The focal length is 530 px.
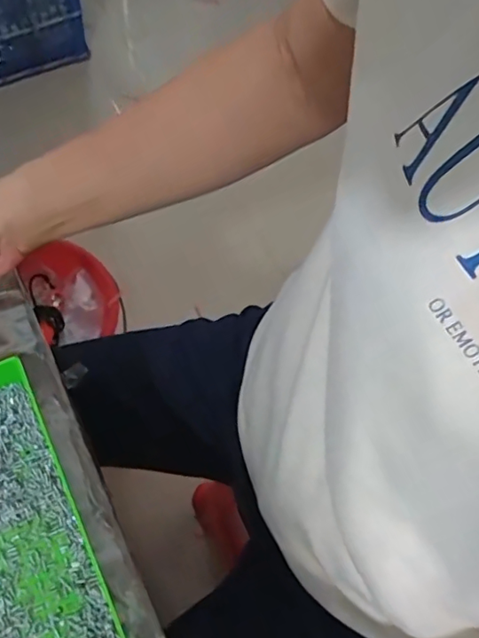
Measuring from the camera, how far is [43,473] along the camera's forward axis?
0.347 meters

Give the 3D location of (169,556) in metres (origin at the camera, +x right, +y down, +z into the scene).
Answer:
(-0.137, 0.462, 0.946)

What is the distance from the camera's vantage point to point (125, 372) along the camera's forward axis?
0.561 meters

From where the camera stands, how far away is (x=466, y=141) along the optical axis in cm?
20.5

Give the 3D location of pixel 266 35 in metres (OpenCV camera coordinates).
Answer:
(0.013, -0.180, 0.390)

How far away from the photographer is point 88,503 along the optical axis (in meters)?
0.357

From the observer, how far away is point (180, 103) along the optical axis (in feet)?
1.277

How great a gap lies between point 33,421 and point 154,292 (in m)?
0.919

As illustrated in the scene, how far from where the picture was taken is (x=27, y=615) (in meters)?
0.298

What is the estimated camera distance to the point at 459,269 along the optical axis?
0.702 ft

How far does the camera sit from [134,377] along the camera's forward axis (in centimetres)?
55.9

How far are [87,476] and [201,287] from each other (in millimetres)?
987

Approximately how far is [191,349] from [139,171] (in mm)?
233

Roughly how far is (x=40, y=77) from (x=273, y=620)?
191.1 centimetres

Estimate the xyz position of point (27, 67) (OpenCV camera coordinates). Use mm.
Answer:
(-705, -784, 1804)

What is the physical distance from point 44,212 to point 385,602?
348mm

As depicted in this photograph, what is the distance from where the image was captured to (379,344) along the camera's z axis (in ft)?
0.812
